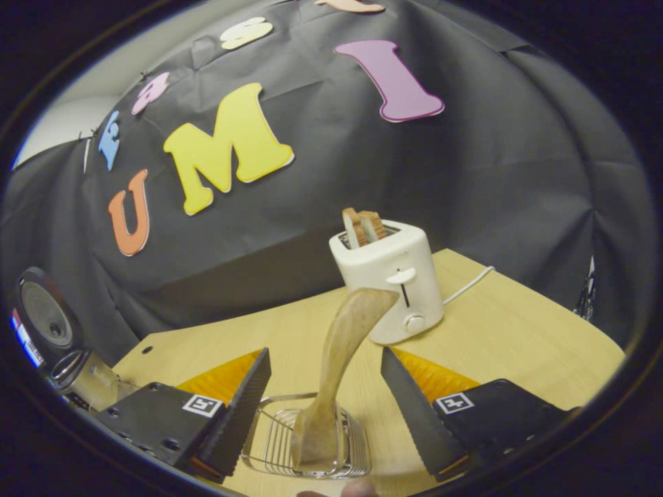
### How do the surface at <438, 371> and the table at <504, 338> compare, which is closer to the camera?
The surface at <438, 371>.

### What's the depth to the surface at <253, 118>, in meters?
About 0.439 meters.

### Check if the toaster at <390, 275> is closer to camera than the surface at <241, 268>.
Yes.

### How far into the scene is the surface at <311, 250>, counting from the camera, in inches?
About 21.1 inches.

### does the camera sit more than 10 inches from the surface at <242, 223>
Yes.

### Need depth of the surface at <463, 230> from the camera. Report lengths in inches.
About 19.2 inches.

